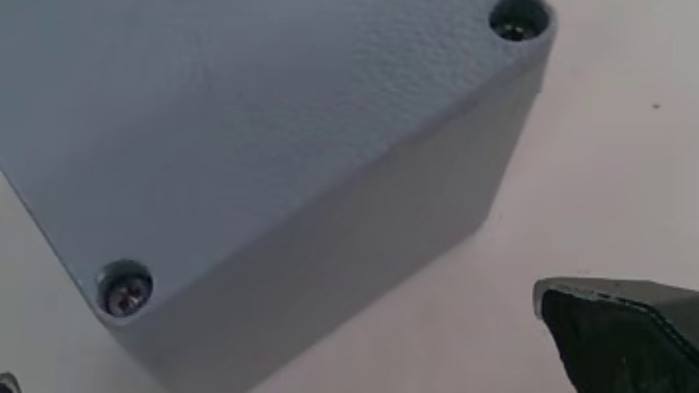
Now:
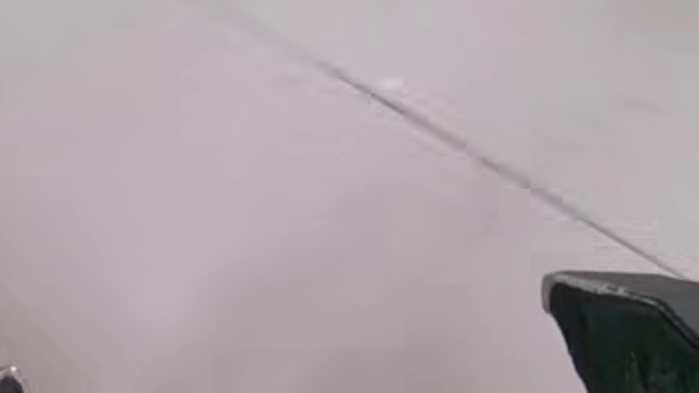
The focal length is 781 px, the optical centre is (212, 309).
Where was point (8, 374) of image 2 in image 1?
on the gripper
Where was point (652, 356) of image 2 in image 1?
on the gripper
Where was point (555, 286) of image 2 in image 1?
on the gripper
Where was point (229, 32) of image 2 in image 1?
out of view
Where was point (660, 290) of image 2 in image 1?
on the gripper
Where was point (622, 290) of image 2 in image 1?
on the gripper
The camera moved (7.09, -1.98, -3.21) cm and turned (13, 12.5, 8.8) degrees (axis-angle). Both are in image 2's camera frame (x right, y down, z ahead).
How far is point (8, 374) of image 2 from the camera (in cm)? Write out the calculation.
Match in image 1: it moves with the camera, so can't triangulate
Estimated depth ≈ 10.4 cm
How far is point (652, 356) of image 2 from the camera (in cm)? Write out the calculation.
Match in image 1: it moves with the camera, so can't triangulate
Estimated depth ≈ 7.8 cm
